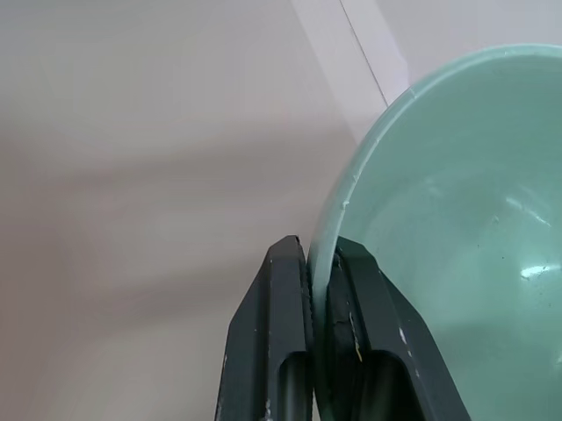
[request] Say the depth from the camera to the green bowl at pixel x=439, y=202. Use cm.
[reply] 12.2cm
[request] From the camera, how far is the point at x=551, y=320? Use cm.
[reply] 13.3cm
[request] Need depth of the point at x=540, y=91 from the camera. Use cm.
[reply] 9.8cm
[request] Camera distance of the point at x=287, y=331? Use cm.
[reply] 6.1cm
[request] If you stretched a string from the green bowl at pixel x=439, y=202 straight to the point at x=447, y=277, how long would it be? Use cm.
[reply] 2.7cm
